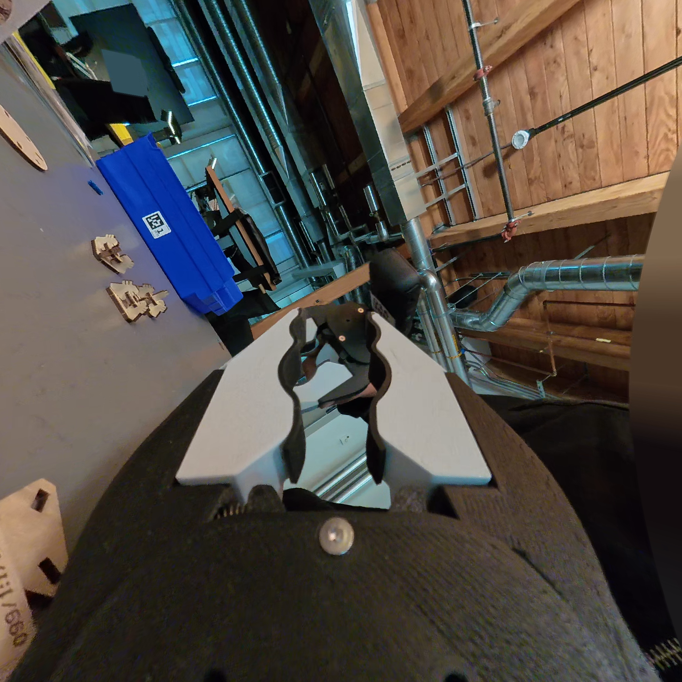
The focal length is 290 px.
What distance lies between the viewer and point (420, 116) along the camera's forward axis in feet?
8.912

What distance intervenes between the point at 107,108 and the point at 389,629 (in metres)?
2.779

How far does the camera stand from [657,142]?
1768 mm

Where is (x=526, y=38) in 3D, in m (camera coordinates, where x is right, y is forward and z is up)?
(1.238, 1.905, 2.012)

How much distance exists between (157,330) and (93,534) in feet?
0.825

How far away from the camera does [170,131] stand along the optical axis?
3.102m

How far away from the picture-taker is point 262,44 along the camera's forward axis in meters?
3.940

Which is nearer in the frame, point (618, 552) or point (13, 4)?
point (618, 552)

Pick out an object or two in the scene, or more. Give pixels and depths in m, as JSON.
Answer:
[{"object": "blue bin", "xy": [166, 228], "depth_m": 0.495}]

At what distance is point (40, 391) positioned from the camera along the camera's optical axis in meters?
0.099

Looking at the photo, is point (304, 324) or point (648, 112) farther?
point (648, 112)

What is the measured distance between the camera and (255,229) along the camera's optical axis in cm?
168.4

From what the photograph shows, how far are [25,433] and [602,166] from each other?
3063 mm

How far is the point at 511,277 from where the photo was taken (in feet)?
7.504

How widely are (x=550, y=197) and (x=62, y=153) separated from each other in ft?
10.359

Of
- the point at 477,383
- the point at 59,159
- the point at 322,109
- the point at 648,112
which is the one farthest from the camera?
the point at 322,109

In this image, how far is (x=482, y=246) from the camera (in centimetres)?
329.3

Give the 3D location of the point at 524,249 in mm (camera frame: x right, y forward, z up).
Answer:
(1848, 2882, 921)
